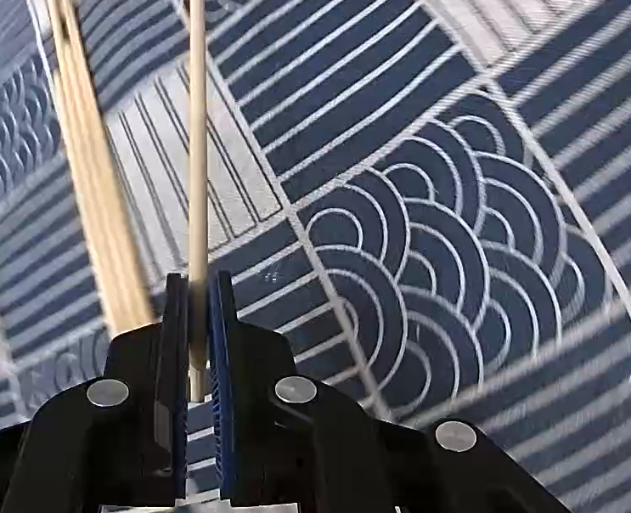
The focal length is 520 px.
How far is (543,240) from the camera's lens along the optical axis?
0.424 feet

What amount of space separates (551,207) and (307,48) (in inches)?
3.57

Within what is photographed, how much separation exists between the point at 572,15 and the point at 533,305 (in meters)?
0.081

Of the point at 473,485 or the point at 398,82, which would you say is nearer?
the point at 473,485

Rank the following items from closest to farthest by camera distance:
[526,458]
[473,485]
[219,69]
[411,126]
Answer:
[473,485] < [526,458] < [411,126] < [219,69]

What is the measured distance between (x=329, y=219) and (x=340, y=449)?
0.088 metres

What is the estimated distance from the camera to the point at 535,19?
132 mm

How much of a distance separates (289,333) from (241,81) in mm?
83

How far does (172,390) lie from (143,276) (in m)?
0.096

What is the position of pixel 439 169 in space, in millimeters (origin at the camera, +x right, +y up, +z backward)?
(35, 23, -141)

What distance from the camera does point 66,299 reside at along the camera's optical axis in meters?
0.187

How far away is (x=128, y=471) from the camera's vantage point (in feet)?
0.239

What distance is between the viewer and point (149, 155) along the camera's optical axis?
0.178 metres

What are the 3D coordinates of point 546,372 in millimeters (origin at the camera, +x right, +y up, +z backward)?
(61, -32, -126)

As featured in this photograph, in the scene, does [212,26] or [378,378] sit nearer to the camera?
[378,378]

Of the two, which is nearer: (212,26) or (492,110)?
(492,110)

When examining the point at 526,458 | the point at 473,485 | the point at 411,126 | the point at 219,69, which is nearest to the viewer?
the point at 473,485

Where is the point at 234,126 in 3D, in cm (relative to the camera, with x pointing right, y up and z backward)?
(-2.6, 4.3, -16.7)

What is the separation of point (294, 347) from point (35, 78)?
0.176 meters

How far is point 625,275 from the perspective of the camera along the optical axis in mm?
120

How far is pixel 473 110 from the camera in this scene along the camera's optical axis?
0.455ft

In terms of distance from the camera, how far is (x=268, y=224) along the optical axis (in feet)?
0.521

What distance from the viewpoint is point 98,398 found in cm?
7.8
